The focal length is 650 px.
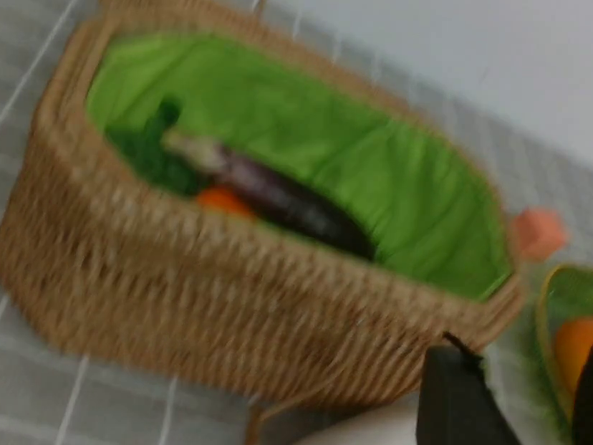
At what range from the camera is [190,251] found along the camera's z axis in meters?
0.269

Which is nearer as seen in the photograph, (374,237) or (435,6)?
(374,237)

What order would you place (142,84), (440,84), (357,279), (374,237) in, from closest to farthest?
(357,279), (142,84), (374,237), (440,84)

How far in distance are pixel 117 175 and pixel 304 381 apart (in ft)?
0.545

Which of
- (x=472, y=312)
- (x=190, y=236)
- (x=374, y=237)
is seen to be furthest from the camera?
(x=374, y=237)

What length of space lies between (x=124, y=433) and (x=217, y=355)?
0.061m

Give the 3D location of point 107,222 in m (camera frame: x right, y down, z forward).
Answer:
(-0.075, 0.000, 0.256)

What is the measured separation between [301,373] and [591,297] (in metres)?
0.351

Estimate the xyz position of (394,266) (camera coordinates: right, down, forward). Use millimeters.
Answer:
(66, 29, 435)

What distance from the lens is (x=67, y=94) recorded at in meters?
0.272

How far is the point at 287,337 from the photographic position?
324 millimetres

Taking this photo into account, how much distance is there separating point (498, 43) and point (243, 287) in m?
0.528

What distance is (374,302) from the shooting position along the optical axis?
29.8 cm

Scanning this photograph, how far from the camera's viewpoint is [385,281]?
0.983 ft

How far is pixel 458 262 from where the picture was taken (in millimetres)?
391

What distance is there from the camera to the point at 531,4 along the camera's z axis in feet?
2.196

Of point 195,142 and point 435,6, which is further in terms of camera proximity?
point 435,6

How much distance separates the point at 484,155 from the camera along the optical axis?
700mm

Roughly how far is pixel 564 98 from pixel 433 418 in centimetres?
73.2

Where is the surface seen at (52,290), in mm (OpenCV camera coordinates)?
(-116, 32, 303)

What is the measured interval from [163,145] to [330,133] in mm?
106

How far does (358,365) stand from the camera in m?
0.342
